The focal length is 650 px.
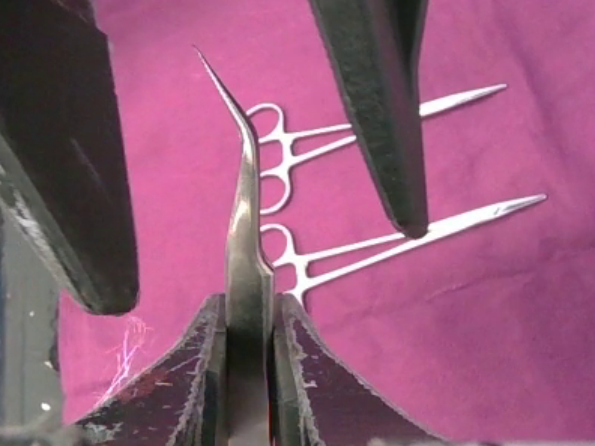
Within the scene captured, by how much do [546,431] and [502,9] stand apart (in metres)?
0.226

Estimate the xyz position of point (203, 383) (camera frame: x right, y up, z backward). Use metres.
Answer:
(-0.014, -0.024, -0.095)

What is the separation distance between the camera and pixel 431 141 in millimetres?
352

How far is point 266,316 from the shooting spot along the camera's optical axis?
0.399 ft

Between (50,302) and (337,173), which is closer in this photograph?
(337,173)

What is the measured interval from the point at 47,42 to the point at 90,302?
4.8 cm

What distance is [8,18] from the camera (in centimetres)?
10.7

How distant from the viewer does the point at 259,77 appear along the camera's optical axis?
0.417 meters

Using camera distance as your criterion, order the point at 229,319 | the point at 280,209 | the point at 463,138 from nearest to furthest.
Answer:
the point at 229,319
the point at 463,138
the point at 280,209

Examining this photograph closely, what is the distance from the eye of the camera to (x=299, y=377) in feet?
0.312

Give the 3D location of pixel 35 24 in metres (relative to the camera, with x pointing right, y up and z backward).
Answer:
(-0.047, 0.035, -0.114)

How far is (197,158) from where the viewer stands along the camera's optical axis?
41.0 centimetres

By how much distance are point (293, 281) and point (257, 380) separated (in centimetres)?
22.9

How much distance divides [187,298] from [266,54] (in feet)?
0.544

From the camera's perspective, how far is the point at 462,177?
338 millimetres

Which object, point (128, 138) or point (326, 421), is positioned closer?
point (326, 421)

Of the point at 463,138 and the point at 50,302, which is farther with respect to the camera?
the point at 50,302

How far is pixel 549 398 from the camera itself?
285mm

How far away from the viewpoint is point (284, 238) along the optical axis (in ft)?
1.199

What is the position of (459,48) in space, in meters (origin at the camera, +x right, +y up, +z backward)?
(0.090, 0.098, -0.368)

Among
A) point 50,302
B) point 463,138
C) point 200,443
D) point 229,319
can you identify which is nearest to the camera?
point 200,443

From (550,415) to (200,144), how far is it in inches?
9.97

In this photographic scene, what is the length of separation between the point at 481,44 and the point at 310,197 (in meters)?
0.127
